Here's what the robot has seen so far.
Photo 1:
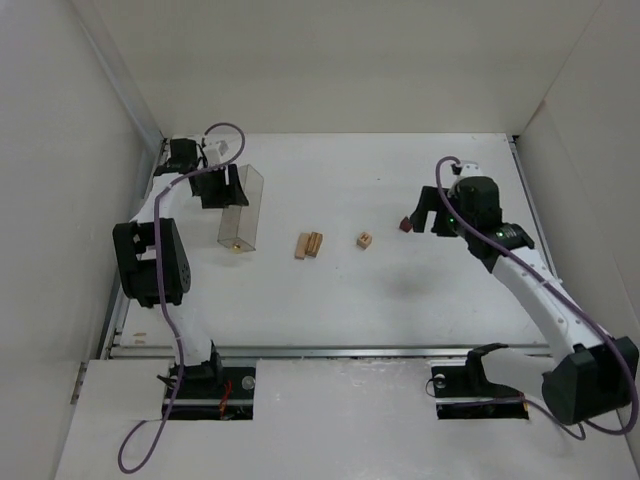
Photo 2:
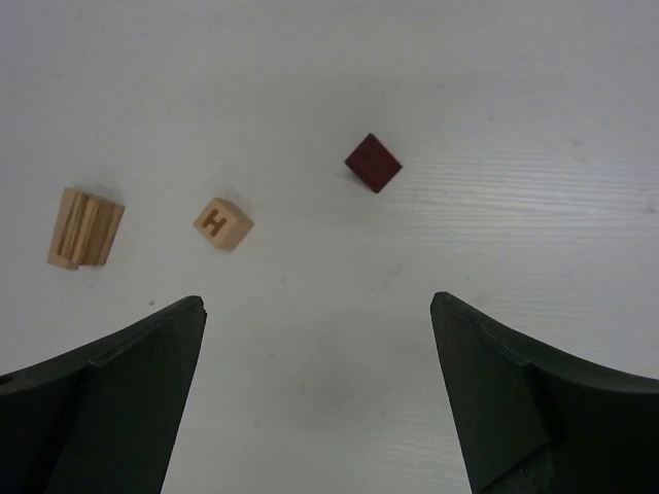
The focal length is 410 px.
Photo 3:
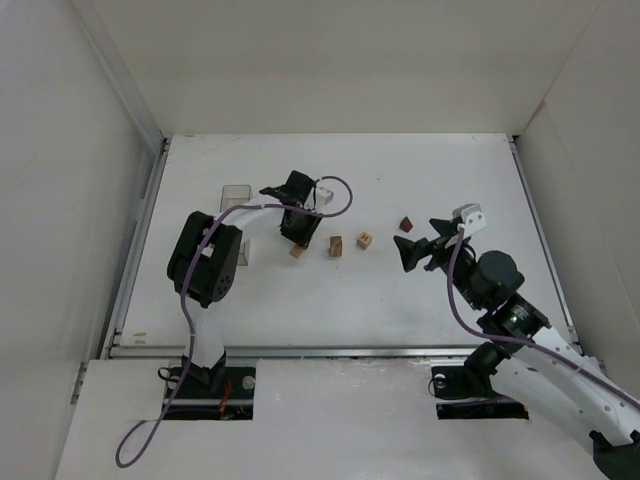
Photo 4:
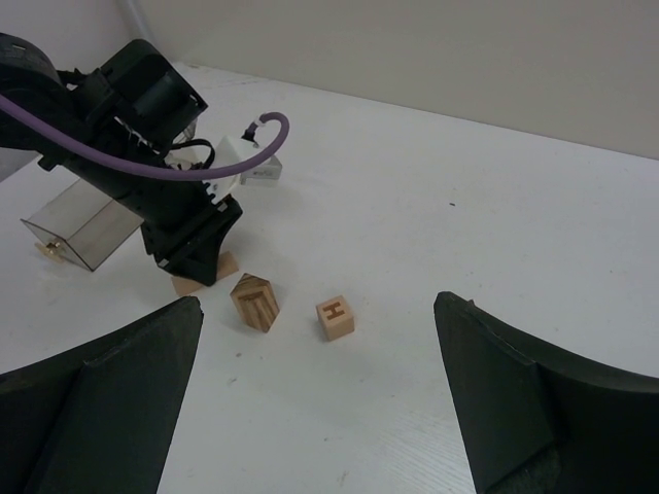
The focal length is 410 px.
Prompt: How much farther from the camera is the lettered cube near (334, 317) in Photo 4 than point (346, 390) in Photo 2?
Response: 8.2 cm

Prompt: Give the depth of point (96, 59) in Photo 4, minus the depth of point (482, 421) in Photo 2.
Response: 69.7 cm

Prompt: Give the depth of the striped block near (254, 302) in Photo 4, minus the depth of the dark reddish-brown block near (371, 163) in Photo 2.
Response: 8.9 cm

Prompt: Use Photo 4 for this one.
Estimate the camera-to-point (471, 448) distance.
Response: around 11.3 cm

